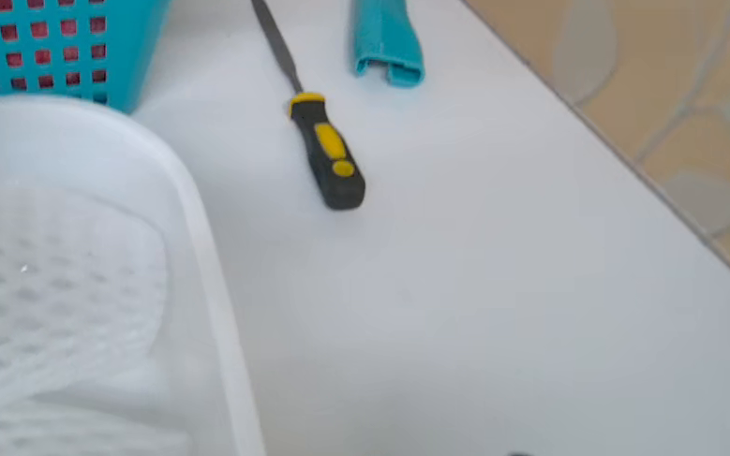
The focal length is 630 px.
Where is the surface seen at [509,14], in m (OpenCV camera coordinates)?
(0.082, -0.123, 0.414)

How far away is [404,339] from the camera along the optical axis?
0.232 metres

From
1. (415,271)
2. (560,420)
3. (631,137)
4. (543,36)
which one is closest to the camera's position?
(560,420)

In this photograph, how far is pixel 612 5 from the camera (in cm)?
36.3

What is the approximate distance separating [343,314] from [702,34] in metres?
0.213

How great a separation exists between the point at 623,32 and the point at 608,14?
0.012m

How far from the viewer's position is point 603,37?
1.208 feet

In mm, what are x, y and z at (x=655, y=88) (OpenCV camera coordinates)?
(131, -65, 352)

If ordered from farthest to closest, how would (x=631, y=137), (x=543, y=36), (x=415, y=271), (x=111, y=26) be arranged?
(x=543, y=36) → (x=631, y=137) → (x=415, y=271) → (x=111, y=26)

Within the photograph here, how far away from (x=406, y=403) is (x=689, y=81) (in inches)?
8.36

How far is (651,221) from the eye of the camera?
0.312m

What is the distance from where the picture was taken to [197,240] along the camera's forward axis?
152mm

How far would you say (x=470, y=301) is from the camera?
25.2cm

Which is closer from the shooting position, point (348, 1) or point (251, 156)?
point (251, 156)

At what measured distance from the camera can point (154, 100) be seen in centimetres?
27.7

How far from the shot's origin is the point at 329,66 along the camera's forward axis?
32.6 cm

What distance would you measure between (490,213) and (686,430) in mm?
89

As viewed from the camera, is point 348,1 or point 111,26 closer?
point 111,26

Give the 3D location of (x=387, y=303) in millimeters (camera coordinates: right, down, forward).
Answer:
(5, 24, 240)

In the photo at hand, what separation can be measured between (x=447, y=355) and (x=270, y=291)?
0.198 ft

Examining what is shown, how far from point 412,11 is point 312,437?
0.258 meters

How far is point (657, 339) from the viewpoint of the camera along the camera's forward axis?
0.266 m
